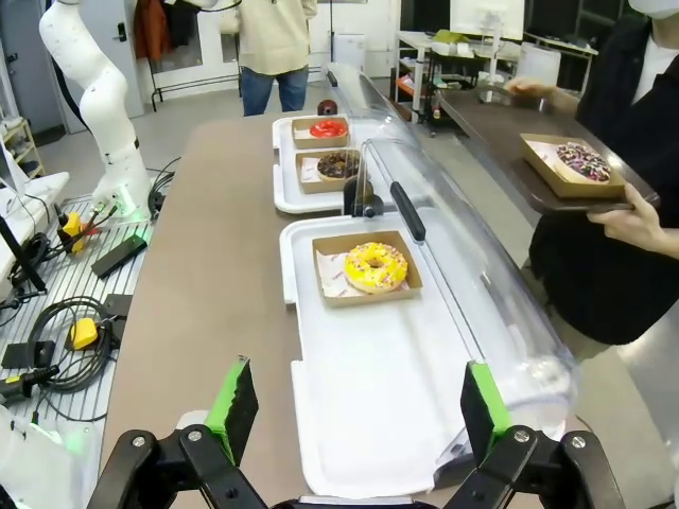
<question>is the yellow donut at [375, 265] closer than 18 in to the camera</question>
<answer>No</answer>
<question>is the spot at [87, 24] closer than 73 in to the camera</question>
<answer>No</answer>
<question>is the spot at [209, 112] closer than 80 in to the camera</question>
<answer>No</answer>
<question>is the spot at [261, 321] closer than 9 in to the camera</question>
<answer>No</answer>
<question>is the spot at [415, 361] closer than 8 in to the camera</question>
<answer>No</answer>
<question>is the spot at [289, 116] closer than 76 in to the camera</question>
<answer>Yes</answer>
